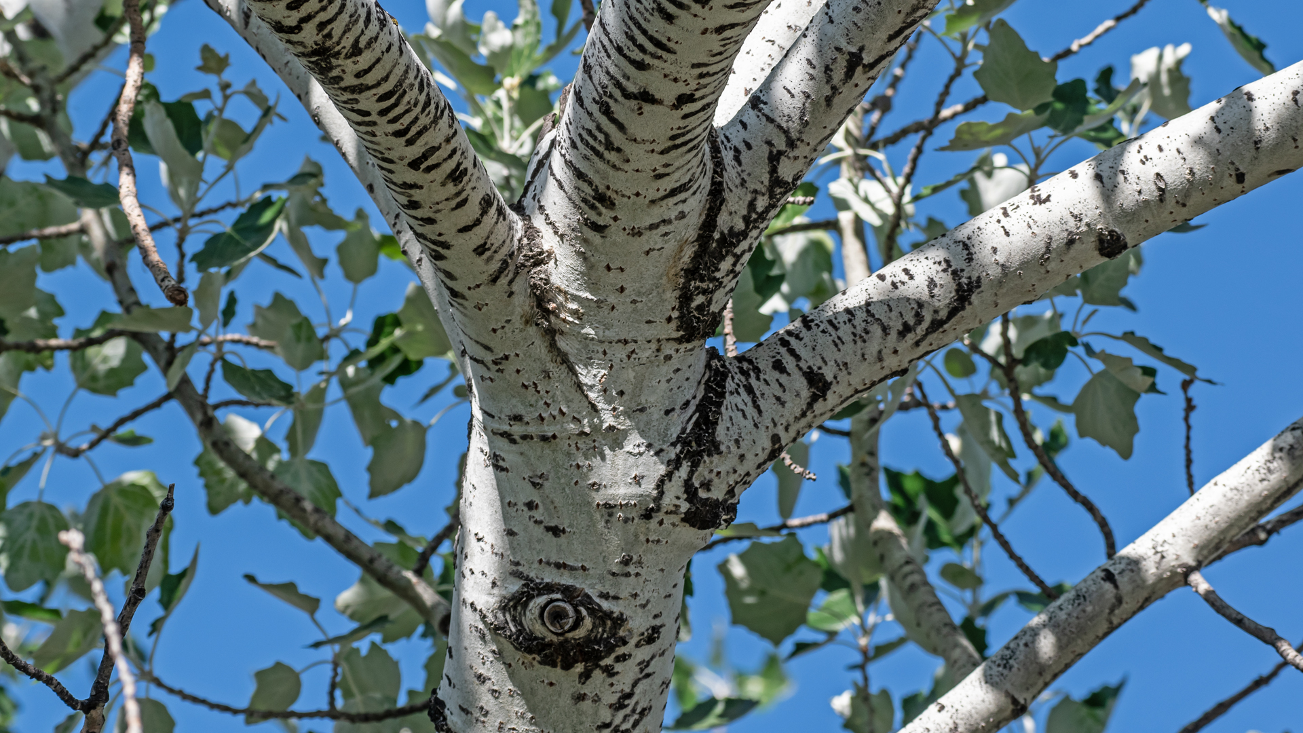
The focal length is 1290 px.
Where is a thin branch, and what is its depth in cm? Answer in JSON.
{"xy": [292, 714], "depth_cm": 104.4}
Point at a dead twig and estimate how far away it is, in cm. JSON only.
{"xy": [978, 502], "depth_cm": 106.3}
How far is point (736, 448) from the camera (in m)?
0.807
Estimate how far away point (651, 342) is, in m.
0.790
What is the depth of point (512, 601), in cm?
80.1
